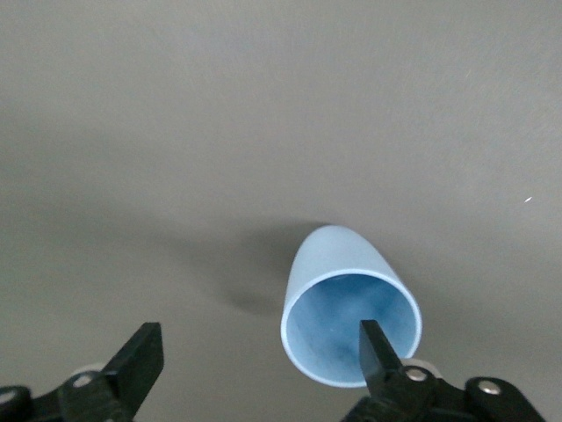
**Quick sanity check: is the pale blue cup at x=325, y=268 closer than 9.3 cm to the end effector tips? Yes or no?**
yes

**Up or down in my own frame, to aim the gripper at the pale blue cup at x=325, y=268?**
up

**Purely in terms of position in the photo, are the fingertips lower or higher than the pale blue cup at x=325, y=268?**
lower

